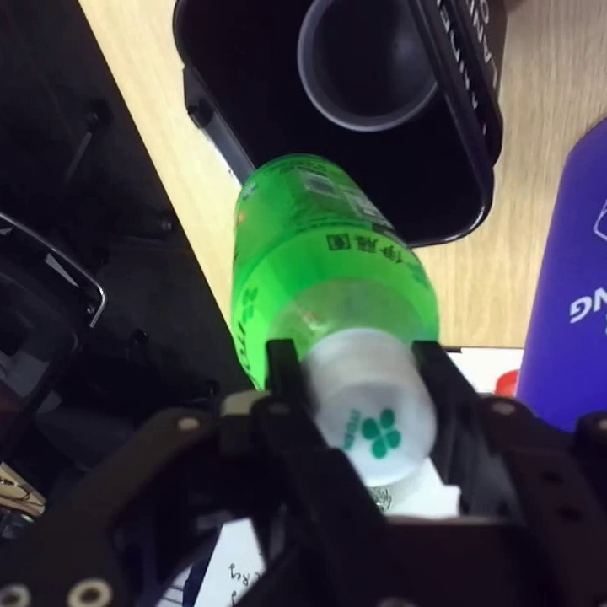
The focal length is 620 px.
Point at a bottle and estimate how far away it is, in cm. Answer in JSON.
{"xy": [331, 287], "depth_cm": 16.9}
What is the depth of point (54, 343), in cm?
167.9
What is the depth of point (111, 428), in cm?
224.0
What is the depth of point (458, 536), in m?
0.093
